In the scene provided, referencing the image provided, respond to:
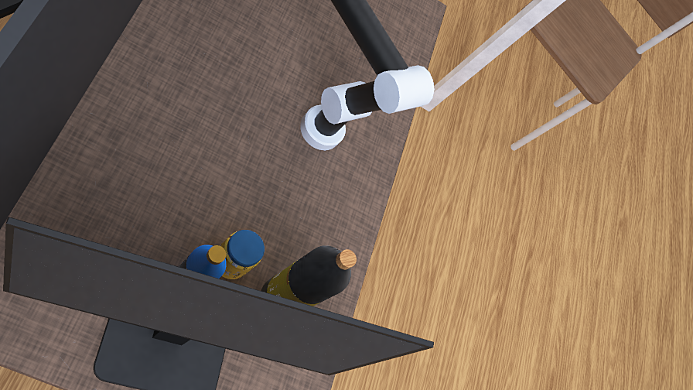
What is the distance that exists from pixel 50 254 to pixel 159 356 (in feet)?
1.461

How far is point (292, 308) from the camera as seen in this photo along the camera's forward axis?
2.833 feet

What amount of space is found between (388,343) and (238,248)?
1.340 ft

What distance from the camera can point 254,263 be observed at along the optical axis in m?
1.247

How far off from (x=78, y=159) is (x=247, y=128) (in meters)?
0.357

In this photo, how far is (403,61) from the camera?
1.251 m

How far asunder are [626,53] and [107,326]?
2165 mm

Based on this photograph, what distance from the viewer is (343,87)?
138.9 centimetres

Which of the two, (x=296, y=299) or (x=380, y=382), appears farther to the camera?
(x=380, y=382)

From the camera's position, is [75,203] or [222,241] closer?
[75,203]

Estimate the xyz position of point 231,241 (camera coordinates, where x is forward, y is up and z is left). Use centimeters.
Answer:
(124.1, -8.5, 21.2)

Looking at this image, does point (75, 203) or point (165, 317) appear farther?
point (75, 203)

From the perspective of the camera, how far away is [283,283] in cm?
123.1

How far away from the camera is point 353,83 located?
1.413 m

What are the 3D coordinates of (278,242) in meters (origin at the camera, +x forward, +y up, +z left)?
(1.398, -0.099, 0.143)

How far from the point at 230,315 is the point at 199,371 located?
1.123 ft

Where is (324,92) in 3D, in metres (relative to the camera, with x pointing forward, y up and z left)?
(1.406, 0.215, 0.046)

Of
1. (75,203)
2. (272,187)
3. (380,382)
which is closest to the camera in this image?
(75,203)

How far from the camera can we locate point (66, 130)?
1282 mm

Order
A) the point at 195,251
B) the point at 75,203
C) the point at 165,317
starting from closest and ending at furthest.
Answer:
the point at 165,317, the point at 195,251, the point at 75,203

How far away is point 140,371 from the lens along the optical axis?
1185 millimetres

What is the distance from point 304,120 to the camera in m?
1.497

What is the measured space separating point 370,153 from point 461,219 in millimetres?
1031
